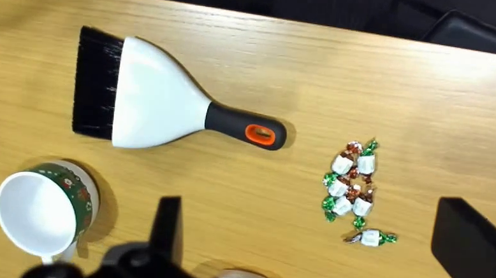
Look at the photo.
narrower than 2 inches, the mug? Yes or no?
No.
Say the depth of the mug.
Around 27.0 inches.
